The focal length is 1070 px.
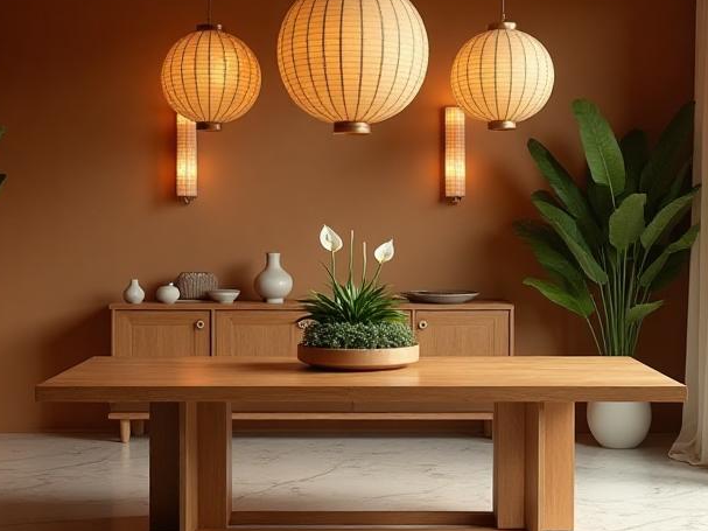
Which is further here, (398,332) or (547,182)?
(547,182)

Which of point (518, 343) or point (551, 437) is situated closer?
point (551, 437)

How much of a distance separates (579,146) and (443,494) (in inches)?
101

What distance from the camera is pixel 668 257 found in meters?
6.16

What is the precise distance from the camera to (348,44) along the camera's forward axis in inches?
131

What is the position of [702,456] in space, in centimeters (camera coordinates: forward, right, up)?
(573, 187, -102)

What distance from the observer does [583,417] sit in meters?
6.66

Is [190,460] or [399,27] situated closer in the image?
[399,27]

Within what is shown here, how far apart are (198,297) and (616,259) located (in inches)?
98.1

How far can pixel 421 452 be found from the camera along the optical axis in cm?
613

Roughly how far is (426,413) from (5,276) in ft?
8.98

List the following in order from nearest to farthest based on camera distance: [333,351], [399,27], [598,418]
1. [399,27]
2. [333,351]
3. [598,418]

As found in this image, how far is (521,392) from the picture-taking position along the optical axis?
3.81m

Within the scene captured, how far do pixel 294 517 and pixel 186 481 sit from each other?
585 mm

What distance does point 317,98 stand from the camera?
3443 millimetres

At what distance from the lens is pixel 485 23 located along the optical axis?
6612 mm

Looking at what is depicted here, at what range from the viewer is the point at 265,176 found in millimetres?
6669

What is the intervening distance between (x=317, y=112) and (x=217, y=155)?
323 centimetres

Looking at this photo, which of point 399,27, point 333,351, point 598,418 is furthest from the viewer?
point 598,418

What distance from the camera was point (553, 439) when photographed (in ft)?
14.4

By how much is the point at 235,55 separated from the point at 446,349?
2.65m

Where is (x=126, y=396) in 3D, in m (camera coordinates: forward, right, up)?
(3.82, -0.81, -0.46)

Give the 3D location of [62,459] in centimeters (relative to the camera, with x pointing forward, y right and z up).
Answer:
(592, -160, -106)
